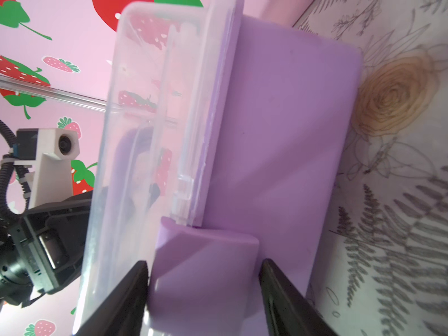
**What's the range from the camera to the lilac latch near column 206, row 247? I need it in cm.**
8.0 centimeters

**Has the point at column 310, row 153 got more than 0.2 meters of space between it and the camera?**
no

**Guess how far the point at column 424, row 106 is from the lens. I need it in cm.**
9.3 centimeters

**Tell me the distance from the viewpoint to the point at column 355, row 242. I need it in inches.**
4.4 inches

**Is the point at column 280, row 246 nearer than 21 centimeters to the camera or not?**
yes

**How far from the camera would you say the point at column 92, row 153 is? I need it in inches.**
26.4 inches

